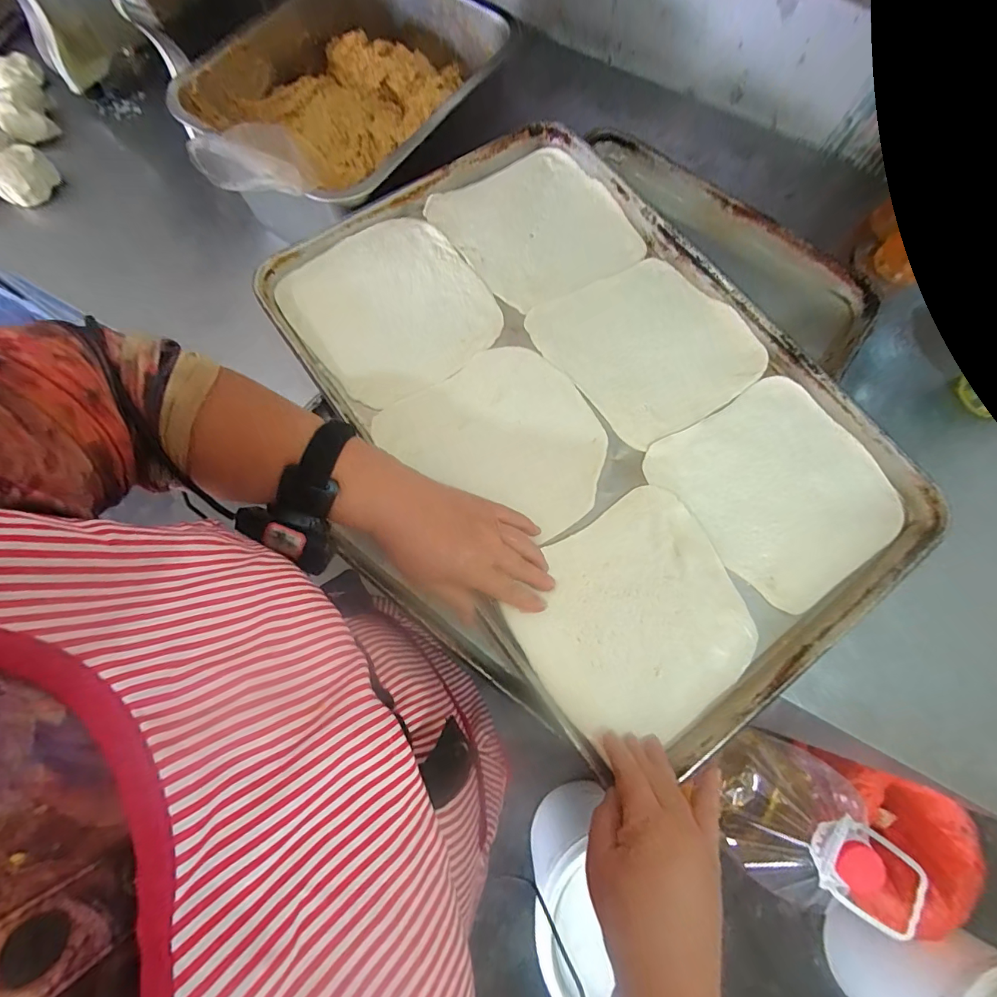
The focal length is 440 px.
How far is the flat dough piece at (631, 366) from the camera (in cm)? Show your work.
Endpoints: (595, 281), (705, 417)
Physical span ≈ 18.4 cm
Apparent span = sqrt((705 - 595)^2 + (417 - 281)^2) = 175 px
Distance from the camera = focal length * physical span / apparent span = 440 * 18.4 / 175 = 46.3 cm
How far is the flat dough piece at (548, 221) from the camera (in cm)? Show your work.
Endpoints: (423, 211), (646, 252)
Physical span ≈ 25.9 cm
Apparent span = sqrt((646 - 423)^2 + (252 - 211)^2) = 227 px
Distance from the camera = focal length * physical span / apparent span = 440 * 25.9 / 227 = 50.2 cm
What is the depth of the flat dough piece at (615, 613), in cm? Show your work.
Endpoints: (566, 537), (690, 726)
Physical span ≈ 19.8 cm
Apparent span = sqrt((690 - 566)^2 + (726 - 537)^2) = 226 px
Distance from the camera = focal length * physical span / apparent span = 440 * 19.8 / 226 = 38.5 cm
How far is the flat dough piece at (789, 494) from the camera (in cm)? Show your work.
Endpoints: (709, 416), (854, 572)
Physical span ≈ 20.2 cm
Apparent span = sqrt((854 - 709)^2 + (572 - 416)^2) = 213 px
Distance from the camera = focal length * physical span / apparent span = 440 * 20.2 / 213 = 41.7 cm
